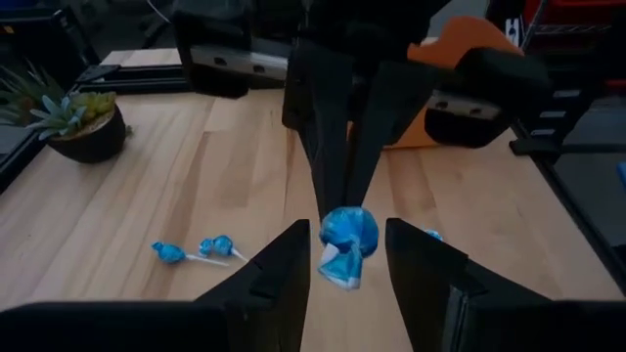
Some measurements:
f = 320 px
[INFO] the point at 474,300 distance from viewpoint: 5.6 centimetres
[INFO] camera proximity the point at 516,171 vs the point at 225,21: the point at 225,21
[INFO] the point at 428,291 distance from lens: 7.2 centimetres
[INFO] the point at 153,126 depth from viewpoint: 51.4 centimetres
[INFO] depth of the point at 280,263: 7.3 centimetres
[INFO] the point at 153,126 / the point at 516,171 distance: 54.6 centimetres
